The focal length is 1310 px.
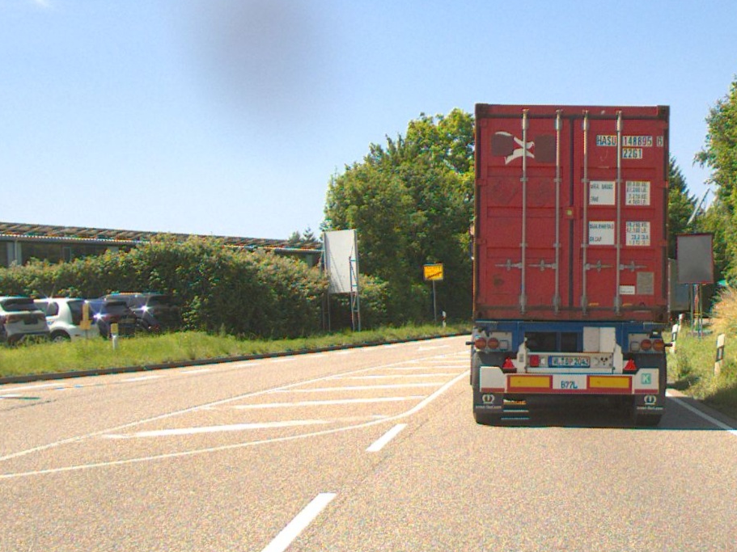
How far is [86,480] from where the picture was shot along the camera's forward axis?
1151 cm

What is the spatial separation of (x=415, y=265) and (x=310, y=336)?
23806 millimetres

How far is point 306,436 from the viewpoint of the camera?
49.9 feet

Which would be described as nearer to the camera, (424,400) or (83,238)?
(424,400)

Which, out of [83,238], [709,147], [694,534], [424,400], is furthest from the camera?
[83,238]

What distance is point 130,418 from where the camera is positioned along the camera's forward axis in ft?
58.5

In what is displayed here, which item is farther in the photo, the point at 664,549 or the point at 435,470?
the point at 435,470

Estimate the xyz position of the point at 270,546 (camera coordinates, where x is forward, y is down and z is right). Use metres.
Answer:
(8.32, 1.63, -0.61)

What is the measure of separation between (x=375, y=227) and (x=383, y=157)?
5.00 meters

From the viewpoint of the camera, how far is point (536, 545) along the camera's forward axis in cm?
825

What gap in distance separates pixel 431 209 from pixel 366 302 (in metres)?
16.1

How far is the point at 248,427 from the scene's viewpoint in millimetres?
16230

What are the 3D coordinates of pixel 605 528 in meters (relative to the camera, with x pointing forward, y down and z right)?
(8.82, 1.65, 1.62)

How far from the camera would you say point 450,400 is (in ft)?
68.7

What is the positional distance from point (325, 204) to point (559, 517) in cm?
5350

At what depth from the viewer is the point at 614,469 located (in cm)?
1202

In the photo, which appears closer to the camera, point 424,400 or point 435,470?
point 435,470

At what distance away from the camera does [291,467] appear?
12213 millimetres

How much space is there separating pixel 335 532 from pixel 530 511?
1.63 metres

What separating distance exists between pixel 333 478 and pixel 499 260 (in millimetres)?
4925

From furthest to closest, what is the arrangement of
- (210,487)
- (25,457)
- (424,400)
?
(424,400)
(25,457)
(210,487)

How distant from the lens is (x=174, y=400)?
2103 cm

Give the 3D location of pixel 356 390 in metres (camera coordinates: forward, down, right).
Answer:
(23.13, 1.94, -0.20)
